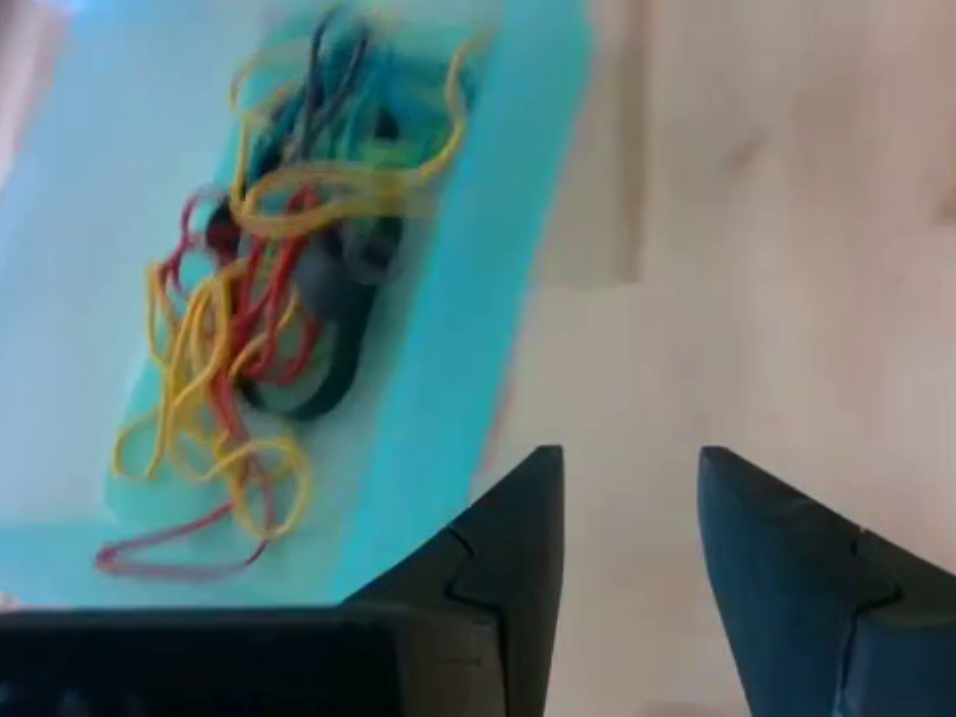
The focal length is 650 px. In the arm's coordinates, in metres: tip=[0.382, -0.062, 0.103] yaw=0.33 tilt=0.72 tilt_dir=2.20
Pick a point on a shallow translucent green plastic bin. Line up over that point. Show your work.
Shallow translucent green plastic bin: pixel (37, 361)
Spot straight below the gripper: (689, 523)
Offset right in the image: about -0.293 m
Offset up in the image: about 0.081 m
Image right, in the arm's axes = (cos(yaw), sin(yaw)) = (cos(0.33), sin(0.33)) = (0.946, 0.324)
Image up, in the arm's axes = (-sin(yaw), cos(yaw)) = (-0.324, 0.946)
Move = offset right * image right + offset up * image up = -0.293 * (0.946, 0.324) + 0.081 * (-0.324, 0.946) = (-0.303, -0.018) m
New position = tip + move = (0.382, -0.062) + (-0.303, -0.018) = (0.079, -0.080) m
Length of the move = sqrt((-0.303)^2 + (-0.018)^2) = 0.304 m
Lined up to begin with (within 0.02 m)? 0.304 >= 0.02, so no
